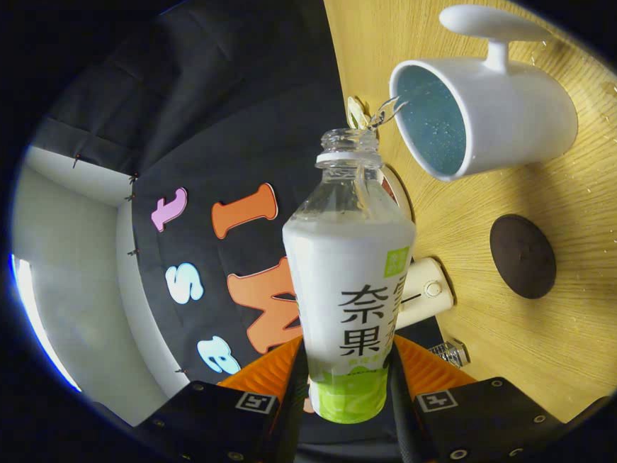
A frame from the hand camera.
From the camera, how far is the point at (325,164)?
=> Approx. 3.8 inches.
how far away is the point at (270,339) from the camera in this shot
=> Approx. 29.2 inches.
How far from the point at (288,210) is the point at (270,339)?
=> Approx. 21.0 inches.
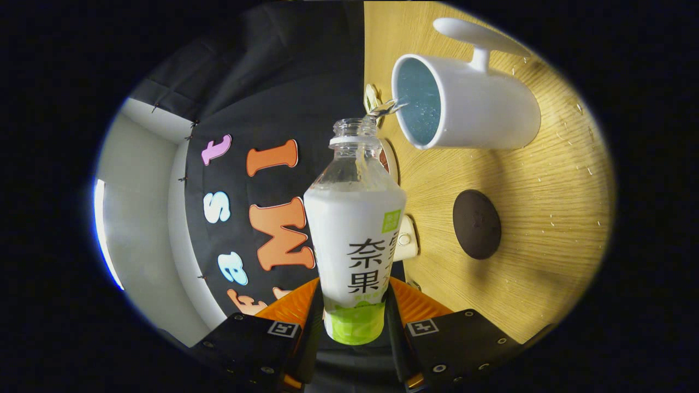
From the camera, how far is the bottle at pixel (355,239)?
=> Approx. 3.4 inches.
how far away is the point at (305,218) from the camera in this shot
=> Approx. 28.4 inches.
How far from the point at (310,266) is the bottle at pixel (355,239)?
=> Approx. 27.9 inches.
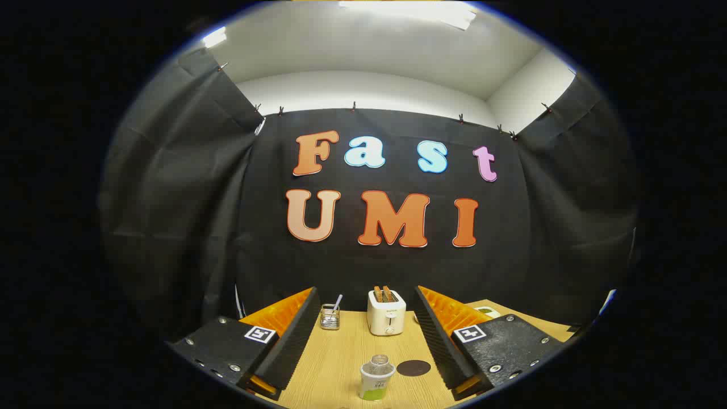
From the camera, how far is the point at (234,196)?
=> Approx. 32.8 inches.
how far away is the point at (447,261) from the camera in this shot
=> Approx. 33.6 inches.
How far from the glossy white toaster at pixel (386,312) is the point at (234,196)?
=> Approx. 38.5 inches.
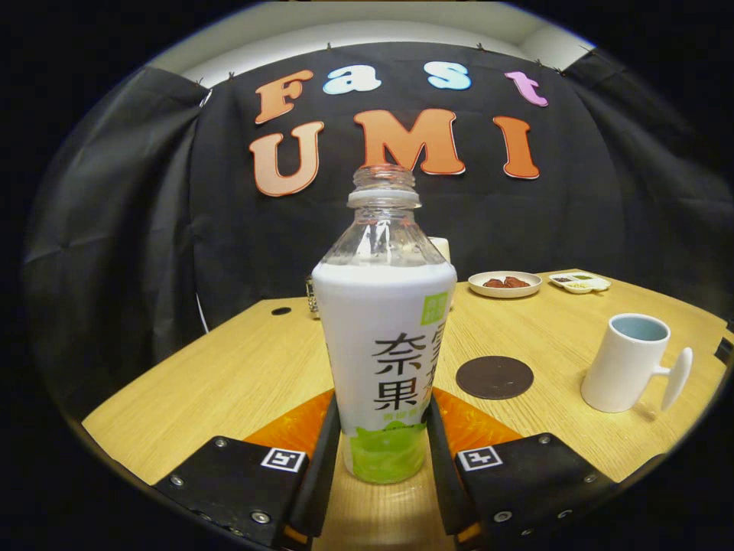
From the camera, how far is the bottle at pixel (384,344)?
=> Approx. 3.5 inches.
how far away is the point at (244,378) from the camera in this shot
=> Approx. 11.9 inches.
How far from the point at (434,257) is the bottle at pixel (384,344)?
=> Approx. 1.6 inches.
